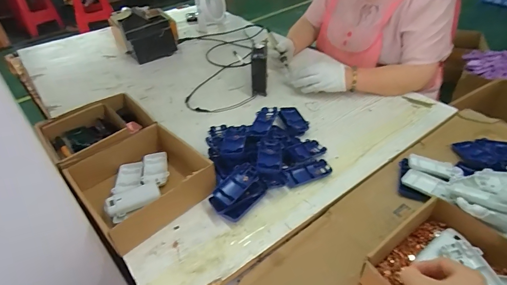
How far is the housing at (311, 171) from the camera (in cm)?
65.0
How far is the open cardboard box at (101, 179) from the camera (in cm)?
62.2
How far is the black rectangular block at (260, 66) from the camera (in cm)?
87.9
